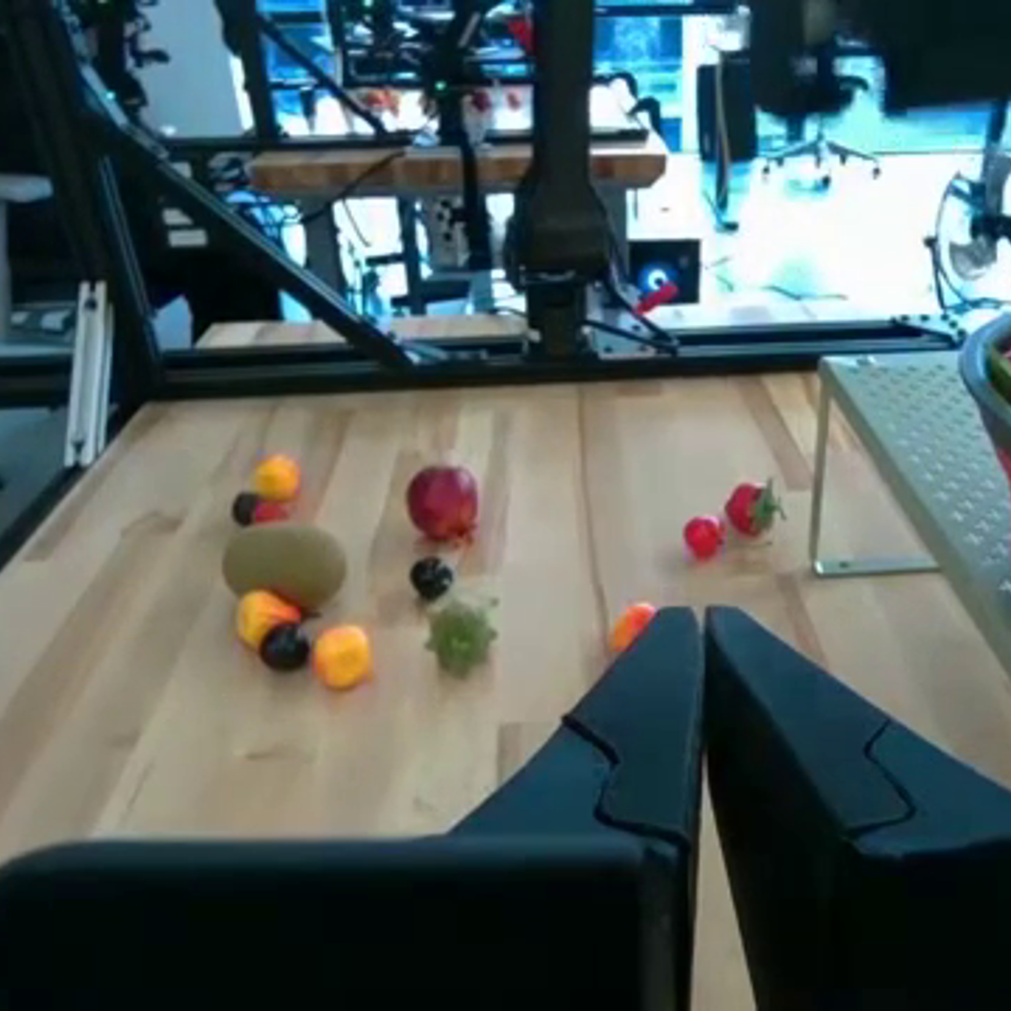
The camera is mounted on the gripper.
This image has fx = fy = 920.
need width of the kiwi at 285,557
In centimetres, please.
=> Maybe 3.9 cm.
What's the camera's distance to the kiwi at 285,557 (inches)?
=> Roughly 20.1 in.
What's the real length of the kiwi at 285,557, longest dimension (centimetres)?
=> Looks like 6.8 cm.
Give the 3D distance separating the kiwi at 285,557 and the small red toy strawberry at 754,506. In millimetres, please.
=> Straight line: 284 mm.
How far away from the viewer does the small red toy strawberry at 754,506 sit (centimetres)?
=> Estimated at 58.6 cm.
